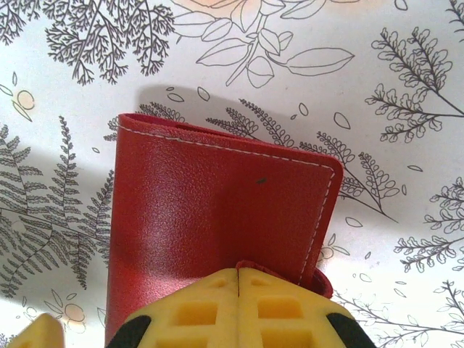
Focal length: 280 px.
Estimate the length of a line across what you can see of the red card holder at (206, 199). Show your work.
Real size ≈ 7.4 cm
Edge pixels: (112, 227), (322, 241)
Size in the image = √((322 − 112)² + (241 − 227)²) = 210 px
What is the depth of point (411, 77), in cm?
8.7
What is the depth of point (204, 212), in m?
0.090
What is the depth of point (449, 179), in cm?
9.3
